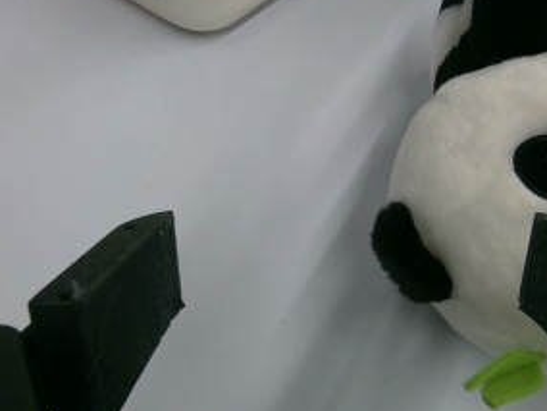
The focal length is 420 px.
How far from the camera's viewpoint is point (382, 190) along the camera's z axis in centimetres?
23.1

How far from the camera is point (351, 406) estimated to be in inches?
6.98

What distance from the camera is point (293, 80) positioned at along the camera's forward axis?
0.272 metres

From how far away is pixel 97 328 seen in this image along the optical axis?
69 millimetres

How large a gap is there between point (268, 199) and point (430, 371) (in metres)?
0.116

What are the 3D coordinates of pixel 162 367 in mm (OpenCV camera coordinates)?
(-47, 70, 186)

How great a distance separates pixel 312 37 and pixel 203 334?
21.1 cm

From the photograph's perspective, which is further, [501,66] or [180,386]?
[180,386]

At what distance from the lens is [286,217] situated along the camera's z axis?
222 millimetres

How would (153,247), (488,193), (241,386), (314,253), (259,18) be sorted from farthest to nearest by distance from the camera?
1. (259,18)
2. (314,253)
3. (241,386)
4. (488,193)
5. (153,247)

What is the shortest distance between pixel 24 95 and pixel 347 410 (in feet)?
0.822

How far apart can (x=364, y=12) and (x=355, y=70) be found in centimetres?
6.4

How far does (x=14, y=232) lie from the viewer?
21.8 centimetres

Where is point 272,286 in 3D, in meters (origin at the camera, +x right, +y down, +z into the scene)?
(0.000, 0.039, 0.204)

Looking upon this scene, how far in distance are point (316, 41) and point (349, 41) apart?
2.3 centimetres

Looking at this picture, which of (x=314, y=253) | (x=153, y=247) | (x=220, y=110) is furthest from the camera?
(x=220, y=110)

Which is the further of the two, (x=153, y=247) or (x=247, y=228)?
(x=247, y=228)

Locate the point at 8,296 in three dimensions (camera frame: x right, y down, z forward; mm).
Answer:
(-120, 41, 202)

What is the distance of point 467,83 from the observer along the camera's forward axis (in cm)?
15.3

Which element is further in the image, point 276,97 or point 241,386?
point 276,97

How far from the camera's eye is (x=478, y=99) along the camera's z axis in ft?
0.468

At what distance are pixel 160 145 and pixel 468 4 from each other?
0.176 metres

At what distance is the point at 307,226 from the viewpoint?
22.0 cm
